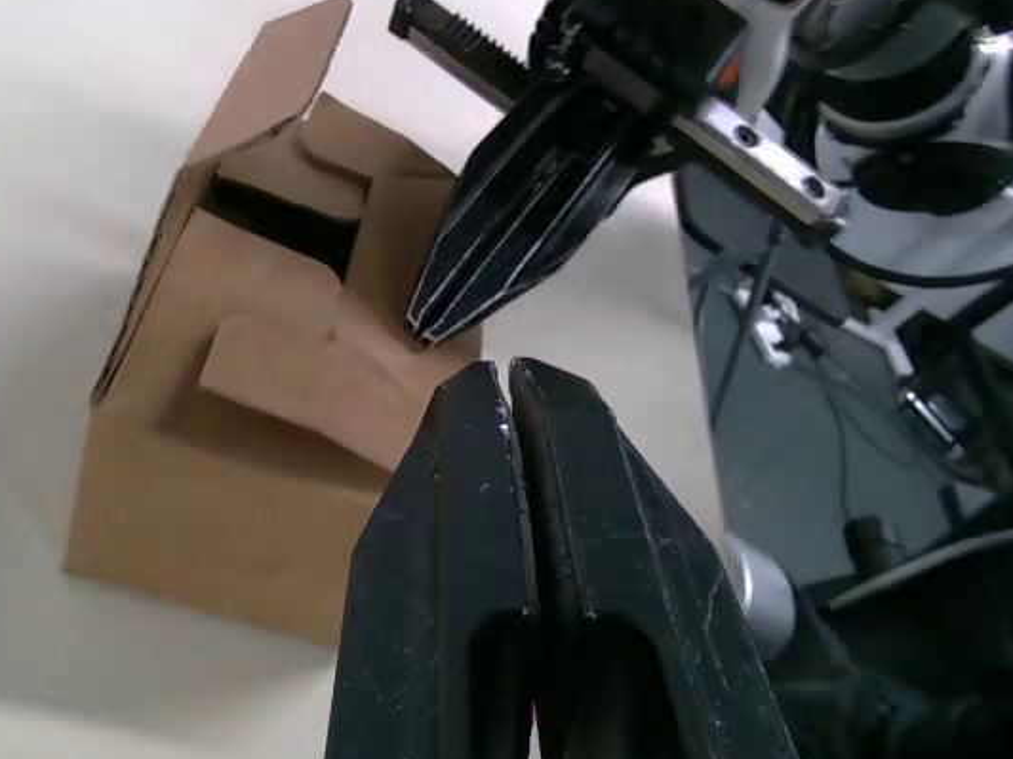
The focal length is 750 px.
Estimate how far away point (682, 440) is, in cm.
29.7
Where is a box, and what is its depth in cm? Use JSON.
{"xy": [263, 392], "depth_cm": 11.9}
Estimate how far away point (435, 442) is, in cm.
7.5
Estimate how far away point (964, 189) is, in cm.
29.5
